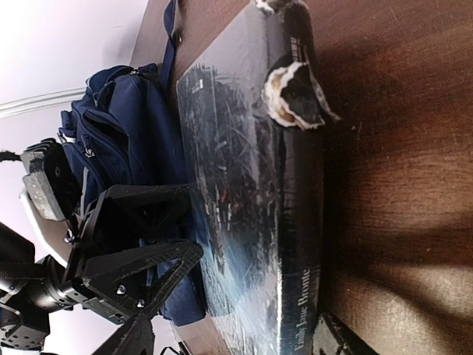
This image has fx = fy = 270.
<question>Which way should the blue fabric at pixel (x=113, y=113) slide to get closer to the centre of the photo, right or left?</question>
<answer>right</answer>
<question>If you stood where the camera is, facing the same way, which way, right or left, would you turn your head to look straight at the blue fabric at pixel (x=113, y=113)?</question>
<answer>left</answer>
